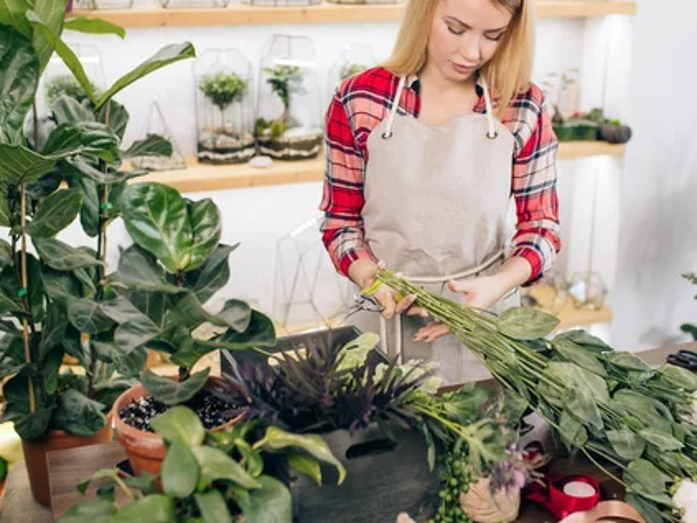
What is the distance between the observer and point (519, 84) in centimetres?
215

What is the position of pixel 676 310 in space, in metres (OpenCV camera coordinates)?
(1.34, 0.20, 3.78)

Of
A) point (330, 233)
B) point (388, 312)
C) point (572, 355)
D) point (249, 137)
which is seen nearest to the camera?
point (572, 355)

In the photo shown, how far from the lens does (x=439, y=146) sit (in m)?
2.19

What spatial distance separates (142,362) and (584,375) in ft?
2.56

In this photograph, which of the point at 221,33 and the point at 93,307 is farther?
the point at 221,33

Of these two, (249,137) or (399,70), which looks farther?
(249,137)

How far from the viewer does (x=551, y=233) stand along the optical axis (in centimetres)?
219

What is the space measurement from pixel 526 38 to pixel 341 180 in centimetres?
55

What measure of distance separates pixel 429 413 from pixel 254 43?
2.20 m

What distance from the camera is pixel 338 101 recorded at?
2.23 m

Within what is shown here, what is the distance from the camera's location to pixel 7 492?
201 centimetres

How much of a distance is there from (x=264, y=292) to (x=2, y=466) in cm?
106

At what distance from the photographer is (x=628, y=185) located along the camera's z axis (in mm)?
3530

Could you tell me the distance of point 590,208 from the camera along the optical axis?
370 cm

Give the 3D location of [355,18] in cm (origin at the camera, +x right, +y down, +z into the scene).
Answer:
(2, -78, 301)

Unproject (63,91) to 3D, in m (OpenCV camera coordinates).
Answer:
(-0.87, -0.52, 2.89)

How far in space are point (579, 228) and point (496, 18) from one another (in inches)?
76.8

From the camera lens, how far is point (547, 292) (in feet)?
12.1

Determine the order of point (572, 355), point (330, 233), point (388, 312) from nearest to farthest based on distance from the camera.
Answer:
point (572, 355), point (388, 312), point (330, 233)

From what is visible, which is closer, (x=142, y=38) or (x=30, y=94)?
(x=30, y=94)

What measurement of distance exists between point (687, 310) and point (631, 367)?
2.45m

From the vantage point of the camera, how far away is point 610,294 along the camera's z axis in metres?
3.61
